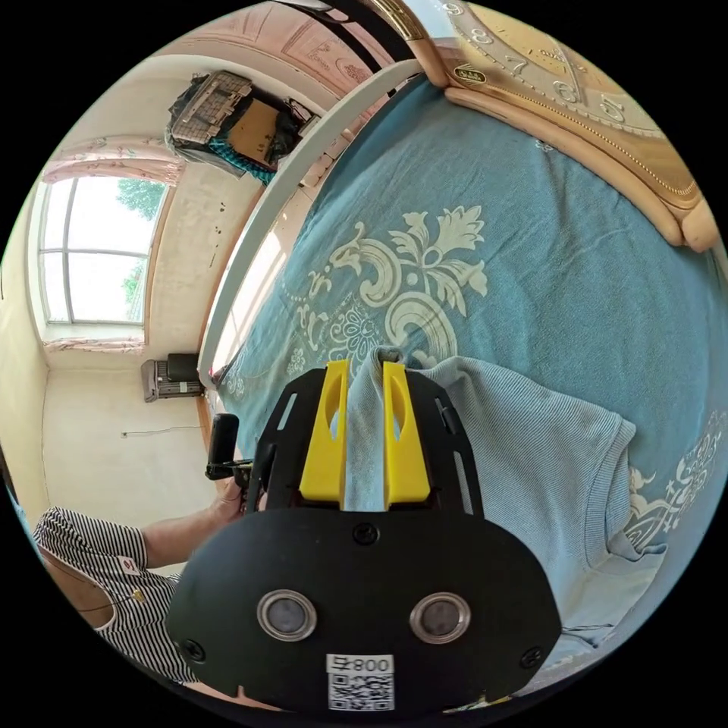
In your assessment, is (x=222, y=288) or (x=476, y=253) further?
(x=222, y=288)

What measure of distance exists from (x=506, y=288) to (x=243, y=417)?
1.818 ft

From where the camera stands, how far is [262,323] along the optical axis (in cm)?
38.7

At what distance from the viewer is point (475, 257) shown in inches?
6.33

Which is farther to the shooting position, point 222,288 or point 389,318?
point 222,288

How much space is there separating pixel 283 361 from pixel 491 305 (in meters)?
0.310

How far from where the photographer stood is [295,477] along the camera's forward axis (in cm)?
6.2

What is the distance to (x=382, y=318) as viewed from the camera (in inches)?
8.93

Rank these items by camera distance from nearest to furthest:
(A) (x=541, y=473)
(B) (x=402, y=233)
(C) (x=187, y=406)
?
1. (A) (x=541, y=473)
2. (B) (x=402, y=233)
3. (C) (x=187, y=406)

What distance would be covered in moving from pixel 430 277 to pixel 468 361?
8.9cm

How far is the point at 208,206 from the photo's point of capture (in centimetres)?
136.4

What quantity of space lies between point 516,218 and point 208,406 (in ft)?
12.679

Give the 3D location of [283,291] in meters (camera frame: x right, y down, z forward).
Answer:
(-0.140, -0.132, 0.331)

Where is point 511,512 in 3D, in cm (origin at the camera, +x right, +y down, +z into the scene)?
(13.3, 13.1, 14.0)

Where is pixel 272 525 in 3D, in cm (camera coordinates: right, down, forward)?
(-2.5, 4.1, 4.4)

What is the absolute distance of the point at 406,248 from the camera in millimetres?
203

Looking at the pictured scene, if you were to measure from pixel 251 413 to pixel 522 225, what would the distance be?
0.544 meters

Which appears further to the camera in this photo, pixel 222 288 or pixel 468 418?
pixel 222 288

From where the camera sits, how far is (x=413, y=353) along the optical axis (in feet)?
0.676

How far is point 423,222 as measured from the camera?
0.615 feet

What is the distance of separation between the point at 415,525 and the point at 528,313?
6.78 inches

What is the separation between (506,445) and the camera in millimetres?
147

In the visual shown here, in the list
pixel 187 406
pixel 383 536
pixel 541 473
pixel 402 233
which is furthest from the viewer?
pixel 187 406
